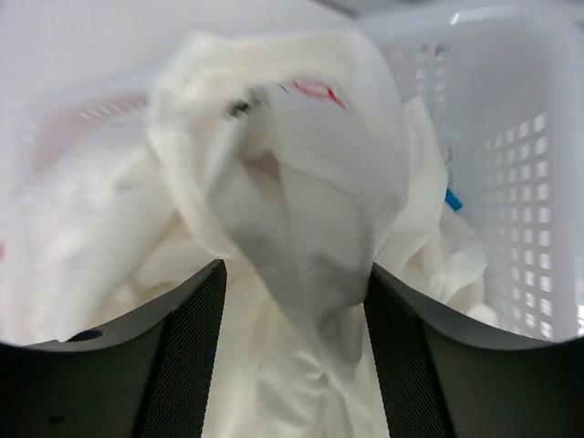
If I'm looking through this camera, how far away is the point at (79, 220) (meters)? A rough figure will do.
0.18 meters
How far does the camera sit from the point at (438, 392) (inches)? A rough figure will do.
3 inches
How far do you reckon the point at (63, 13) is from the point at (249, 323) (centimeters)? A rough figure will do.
43 centimeters
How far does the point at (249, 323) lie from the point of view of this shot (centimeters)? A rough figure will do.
19 centimeters
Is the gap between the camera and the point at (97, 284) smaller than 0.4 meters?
yes
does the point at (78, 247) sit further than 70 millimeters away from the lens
yes
